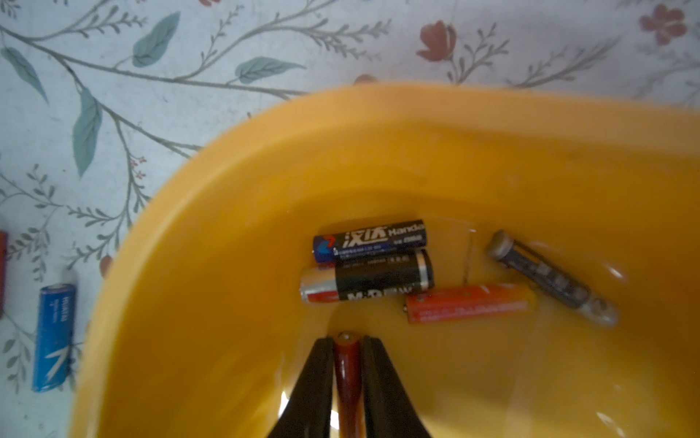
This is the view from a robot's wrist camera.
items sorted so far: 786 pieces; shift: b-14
<question>is the camera less than 13 cm away from the blue-black battery located at (369,239)
Write 1 for yes and 0 for no.</question>
<answer>1</answer>
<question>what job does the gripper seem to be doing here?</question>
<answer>moving batteries in or out of a tub</answer>
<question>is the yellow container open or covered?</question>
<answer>it's open at the top, with no lid on it.</answer>
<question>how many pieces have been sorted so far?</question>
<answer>786 pieces have been sorted so far.</answer>
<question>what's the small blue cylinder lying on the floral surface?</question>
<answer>it's a blue battery.</answer>
<question>Using depth, how far is the orange battery located at (469,303) from the spot at pixel (301,333)? [cm] Number only.</question>
<answer>6.5</answer>
